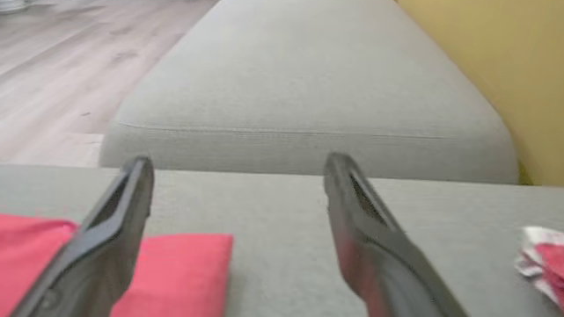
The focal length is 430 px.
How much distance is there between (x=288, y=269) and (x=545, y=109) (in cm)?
46.1

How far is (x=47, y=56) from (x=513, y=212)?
212.0cm

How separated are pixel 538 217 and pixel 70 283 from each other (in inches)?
13.95

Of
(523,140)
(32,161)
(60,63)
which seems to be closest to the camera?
(523,140)

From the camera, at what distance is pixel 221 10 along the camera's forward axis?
3.612 ft

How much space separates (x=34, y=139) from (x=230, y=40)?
2.579 feet

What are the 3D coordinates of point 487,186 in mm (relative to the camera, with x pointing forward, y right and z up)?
(398, 177, -24)

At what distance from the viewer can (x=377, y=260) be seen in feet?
0.260

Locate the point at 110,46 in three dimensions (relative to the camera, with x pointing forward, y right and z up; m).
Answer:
(2.069, -0.861, 0.562)

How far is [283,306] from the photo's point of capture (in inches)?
9.61

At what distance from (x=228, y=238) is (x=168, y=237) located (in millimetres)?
36

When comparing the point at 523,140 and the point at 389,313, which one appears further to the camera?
the point at 523,140

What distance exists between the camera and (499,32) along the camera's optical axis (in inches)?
27.67

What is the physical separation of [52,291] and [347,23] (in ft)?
2.967

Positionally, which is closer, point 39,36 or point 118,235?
point 118,235

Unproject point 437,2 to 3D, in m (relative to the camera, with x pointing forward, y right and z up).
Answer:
(1.018, 0.356, 0.361)

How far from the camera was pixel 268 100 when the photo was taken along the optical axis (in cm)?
58.3

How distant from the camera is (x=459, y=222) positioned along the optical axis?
33.0 centimetres

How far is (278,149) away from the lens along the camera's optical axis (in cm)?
54.5

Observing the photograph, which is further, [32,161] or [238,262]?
[32,161]

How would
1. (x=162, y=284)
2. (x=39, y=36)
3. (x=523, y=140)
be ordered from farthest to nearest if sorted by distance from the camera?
1. (x=39, y=36)
2. (x=523, y=140)
3. (x=162, y=284)

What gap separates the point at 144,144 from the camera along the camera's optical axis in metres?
0.555

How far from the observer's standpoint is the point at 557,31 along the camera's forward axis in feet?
1.812
